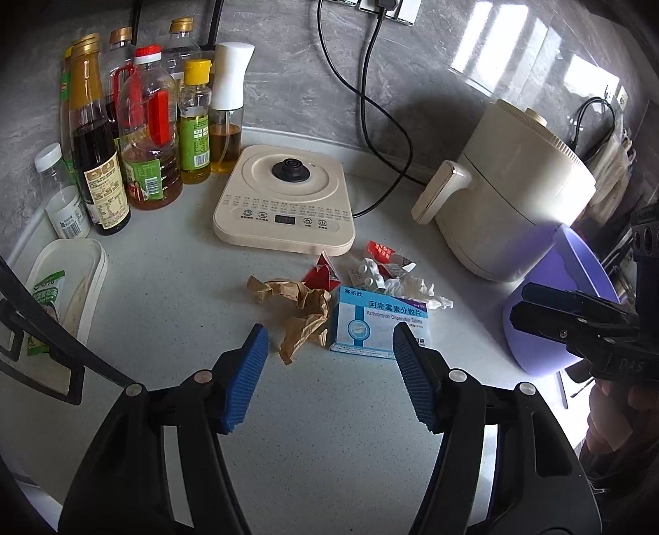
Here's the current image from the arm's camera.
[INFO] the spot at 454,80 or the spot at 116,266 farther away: The spot at 454,80.
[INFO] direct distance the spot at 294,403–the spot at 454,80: 52.1 centimetres.
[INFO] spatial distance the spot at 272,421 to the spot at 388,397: 11.1 centimetres.
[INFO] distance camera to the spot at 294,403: 19.3 centimetres.
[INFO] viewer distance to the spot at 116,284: 20.4 centimetres.
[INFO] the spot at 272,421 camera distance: 17.8 centimetres.
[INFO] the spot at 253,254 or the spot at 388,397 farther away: The spot at 253,254.
